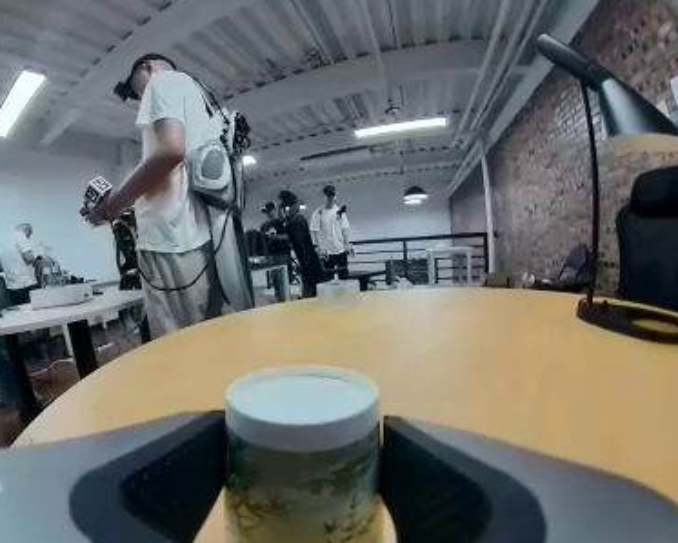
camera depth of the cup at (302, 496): 6.7 centimetres
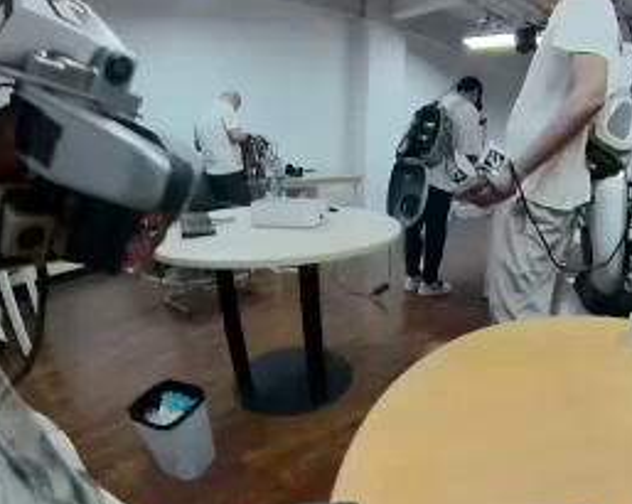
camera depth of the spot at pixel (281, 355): 194.5 centimetres
